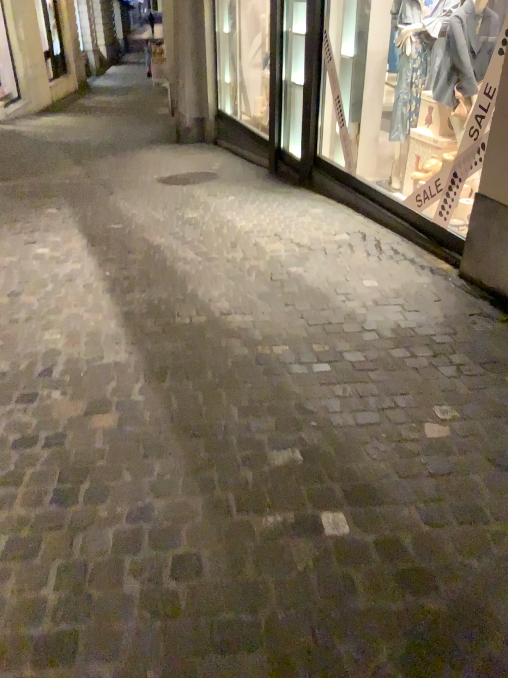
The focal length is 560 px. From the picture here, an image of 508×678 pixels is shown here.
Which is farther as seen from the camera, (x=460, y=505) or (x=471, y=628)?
(x=460, y=505)

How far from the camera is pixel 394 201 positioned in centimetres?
451

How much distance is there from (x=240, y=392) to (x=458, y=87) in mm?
3080

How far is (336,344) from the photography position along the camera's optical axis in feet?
8.79

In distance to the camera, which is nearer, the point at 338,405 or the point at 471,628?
the point at 471,628

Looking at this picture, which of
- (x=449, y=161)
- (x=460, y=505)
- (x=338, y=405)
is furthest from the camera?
(x=449, y=161)

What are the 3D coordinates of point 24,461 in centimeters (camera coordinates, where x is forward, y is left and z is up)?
(192, 78, -44)

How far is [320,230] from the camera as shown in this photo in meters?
4.51

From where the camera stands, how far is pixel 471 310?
3.01m

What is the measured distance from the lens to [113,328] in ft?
9.56

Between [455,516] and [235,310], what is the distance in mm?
1739

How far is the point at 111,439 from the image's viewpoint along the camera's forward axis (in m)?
2.02

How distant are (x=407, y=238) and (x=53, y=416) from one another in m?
3.02

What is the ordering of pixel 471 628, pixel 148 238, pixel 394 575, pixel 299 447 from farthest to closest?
pixel 148 238 > pixel 299 447 > pixel 394 575 > pixel 471 628

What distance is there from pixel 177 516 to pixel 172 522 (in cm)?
3

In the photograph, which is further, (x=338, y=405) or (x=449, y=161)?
(x=449, y=161)

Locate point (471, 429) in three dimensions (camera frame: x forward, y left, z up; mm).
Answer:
(2039, -790, -353)

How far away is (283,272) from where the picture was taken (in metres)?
3.68

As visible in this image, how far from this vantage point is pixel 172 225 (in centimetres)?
481

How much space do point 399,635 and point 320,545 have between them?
0.31 m

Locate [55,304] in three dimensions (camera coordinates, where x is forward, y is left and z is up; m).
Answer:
(3.26, 1.14, 0.16)

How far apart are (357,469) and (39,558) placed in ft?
3.26

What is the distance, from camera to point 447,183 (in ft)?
12.1
